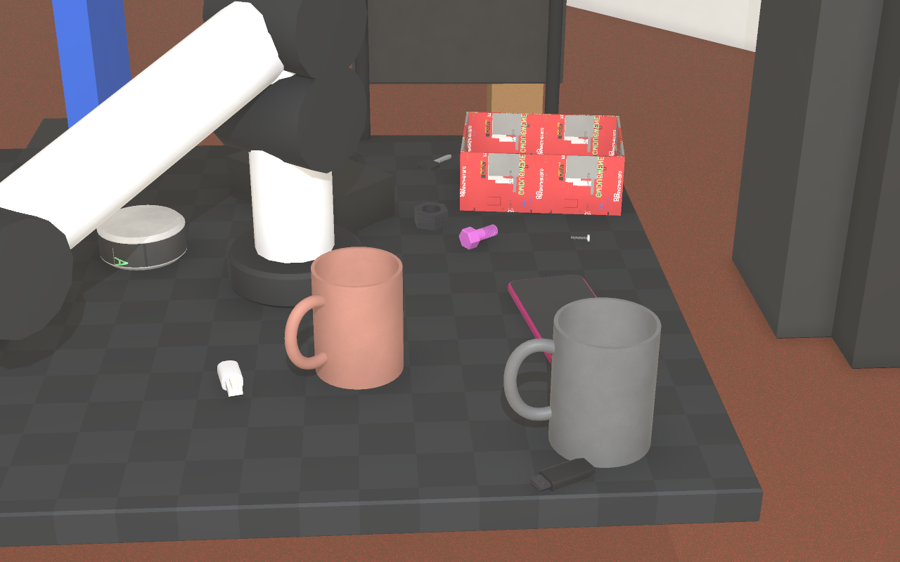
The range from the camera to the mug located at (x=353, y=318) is 1.1 m.
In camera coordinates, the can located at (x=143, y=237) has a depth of 1.3 m.
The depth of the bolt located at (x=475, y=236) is 1.3 m.
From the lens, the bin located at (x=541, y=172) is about 1.4 m away.
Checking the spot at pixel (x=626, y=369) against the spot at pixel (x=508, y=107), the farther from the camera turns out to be the spot at pixel (x=508, y=107).
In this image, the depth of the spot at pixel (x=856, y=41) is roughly 2.6 m.
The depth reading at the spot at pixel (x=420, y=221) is 1.4 m.
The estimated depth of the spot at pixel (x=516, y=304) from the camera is 1.2 m.
